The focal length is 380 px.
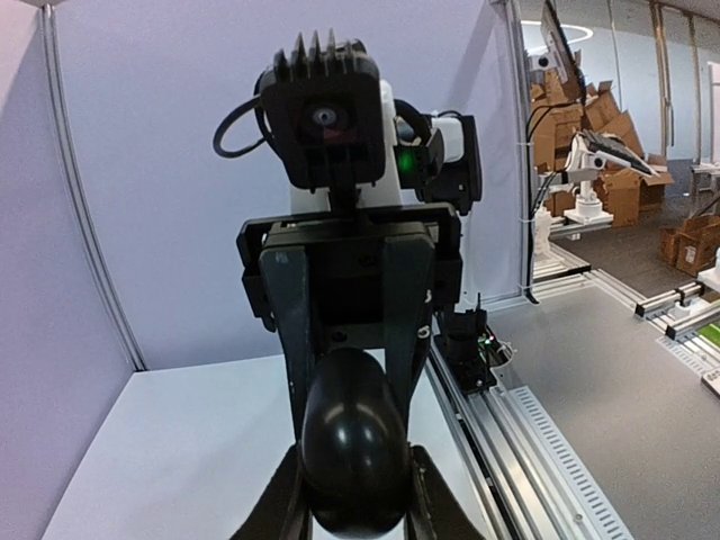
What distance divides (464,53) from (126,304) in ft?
3.223

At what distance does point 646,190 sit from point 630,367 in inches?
163.95

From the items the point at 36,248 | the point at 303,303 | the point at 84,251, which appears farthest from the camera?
the point at 84,251

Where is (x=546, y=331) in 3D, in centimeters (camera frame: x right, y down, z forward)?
(41.3, 14.7, 76.2)

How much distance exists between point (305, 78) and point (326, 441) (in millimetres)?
92

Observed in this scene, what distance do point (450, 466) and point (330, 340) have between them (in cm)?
44.0

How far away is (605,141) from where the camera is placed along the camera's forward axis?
0.807m

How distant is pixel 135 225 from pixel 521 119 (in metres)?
0.905

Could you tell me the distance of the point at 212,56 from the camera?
0.672 meters

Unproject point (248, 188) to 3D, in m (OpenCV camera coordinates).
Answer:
(-0.229, -0.159, 0.777)

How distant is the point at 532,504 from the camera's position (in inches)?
15.81

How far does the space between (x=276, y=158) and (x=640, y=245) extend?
3.451 m

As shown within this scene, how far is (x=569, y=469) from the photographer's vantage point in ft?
1.428

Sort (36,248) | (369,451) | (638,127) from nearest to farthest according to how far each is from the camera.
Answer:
1. (369,451)
2. (36,248)
3. (638,127)

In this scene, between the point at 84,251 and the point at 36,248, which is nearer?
the point at 36,248

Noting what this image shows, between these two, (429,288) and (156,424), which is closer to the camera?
(429,288)

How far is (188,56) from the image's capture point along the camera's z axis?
66.5cm

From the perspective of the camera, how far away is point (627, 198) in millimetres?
3290

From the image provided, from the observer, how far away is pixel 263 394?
0.724 meters

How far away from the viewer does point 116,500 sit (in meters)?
0.472

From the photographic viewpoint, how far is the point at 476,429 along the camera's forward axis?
557 mm

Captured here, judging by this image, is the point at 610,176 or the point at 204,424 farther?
the point at 610,176

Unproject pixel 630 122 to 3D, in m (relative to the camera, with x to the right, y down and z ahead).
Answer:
(3.100, -1.609, 3.388)
